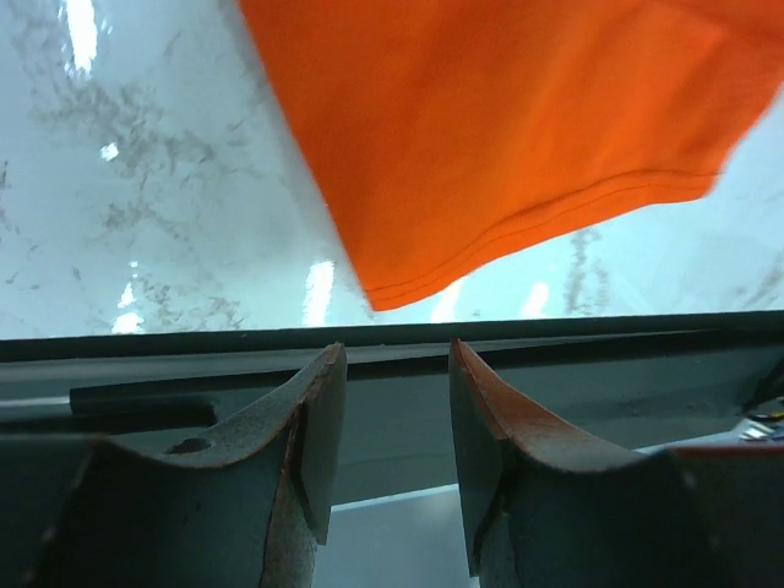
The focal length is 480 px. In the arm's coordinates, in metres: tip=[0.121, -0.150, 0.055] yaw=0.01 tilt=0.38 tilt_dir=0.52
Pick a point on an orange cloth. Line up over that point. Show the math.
Orange cloth: at (469, 131)
Where the gripper would land: (363, 289)
Gap right in the picture: about 0.035 m
Gap up in the picture: about 0.056 m
Picture right, in the arm's axes = (cos(yaw), sin(yaw)) = (cos(0.01), sin(0.01)) = (1.000, 0.010)
Picture up, in the arm's axes = (-sin(yaw), cos(yaw)) = (-0.010, 1.000)
Move = gap right * picture right + gap up * picture up = 0.035 * (1.000, 0.010) + 0.056 * (-0.010, 1.000) = (0.034, 0.056) m
New position = tip + move = (0.121, -0.150) + (0.034, 0.056) = (0.155, -0.094) m
Distance to move = sqrt(0.034^2 + 0.056^2) = 0.066 m
Already lined up (within 0.02 m)? 0.066 >= 0.02, so no
